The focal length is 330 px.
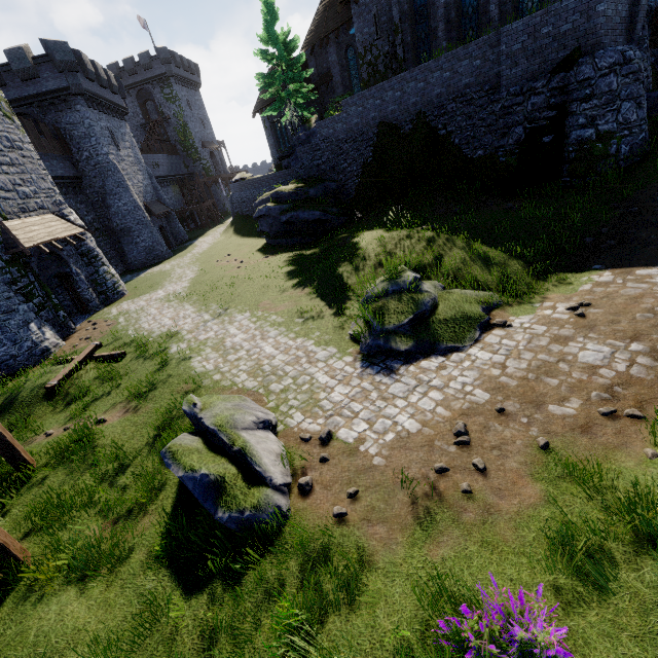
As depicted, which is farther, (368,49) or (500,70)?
(368,49)

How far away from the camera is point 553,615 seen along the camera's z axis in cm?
315

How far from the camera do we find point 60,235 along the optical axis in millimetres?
17734

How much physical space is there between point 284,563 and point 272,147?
38.9m

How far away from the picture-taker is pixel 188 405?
6.96m

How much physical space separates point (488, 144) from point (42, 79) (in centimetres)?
3266

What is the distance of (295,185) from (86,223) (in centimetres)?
1815

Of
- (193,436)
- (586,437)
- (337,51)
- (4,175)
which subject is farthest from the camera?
(337,51)

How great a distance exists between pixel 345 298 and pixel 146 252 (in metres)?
26.3

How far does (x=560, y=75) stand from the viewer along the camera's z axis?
12.8m

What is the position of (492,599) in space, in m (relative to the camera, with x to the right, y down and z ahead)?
(1.81, 2.99, 3.63)

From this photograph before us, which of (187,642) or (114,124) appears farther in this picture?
(114,124)

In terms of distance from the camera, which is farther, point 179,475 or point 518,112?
point 518,112

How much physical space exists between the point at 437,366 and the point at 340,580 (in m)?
4.98

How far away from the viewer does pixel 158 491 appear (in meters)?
6.15

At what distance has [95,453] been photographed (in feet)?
25.3

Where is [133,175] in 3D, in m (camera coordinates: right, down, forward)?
(-19.35, -15.18, 32.50)

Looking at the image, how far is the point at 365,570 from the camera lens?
4.36m

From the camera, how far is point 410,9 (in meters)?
19.8

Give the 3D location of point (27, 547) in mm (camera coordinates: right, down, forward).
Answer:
(-5195, 3761, 5664)

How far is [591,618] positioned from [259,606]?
12.3 feet

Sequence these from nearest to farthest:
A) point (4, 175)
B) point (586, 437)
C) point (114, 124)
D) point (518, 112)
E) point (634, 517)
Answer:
point (634, 517) < point (586, 437) < point (518, 112) < point (4, 175) < point (114, 124)

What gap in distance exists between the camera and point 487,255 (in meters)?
11.6
